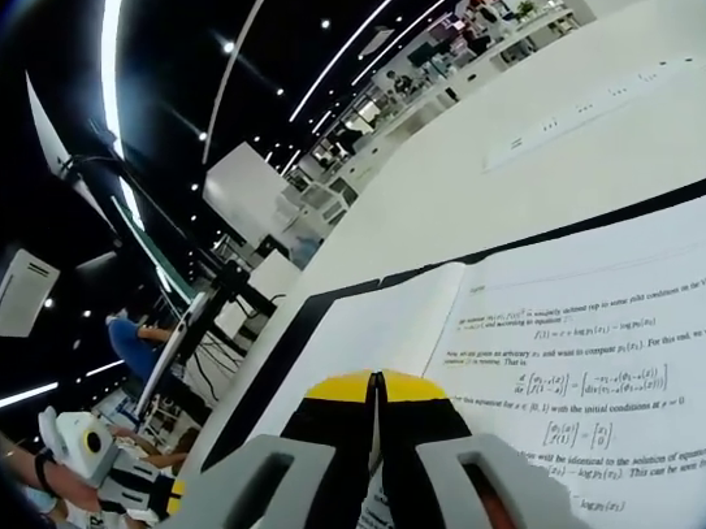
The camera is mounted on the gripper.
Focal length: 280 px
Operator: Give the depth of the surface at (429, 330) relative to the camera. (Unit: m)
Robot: 0.143 m.
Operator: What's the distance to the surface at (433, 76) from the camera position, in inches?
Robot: 170.6 in.
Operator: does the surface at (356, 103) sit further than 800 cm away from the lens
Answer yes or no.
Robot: No.
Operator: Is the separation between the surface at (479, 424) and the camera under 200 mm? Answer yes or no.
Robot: Yes.
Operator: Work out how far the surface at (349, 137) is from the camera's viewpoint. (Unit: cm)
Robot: 448.0 cm.
